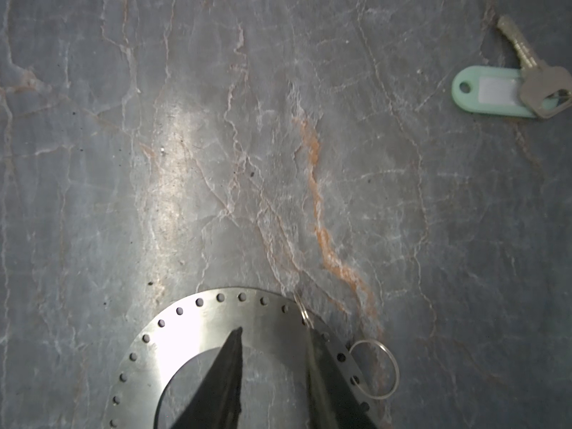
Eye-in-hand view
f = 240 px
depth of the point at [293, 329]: 13 centimetres
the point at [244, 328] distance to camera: 13 centimetres
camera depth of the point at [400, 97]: 13 centimetres
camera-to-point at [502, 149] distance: 13 centimetres
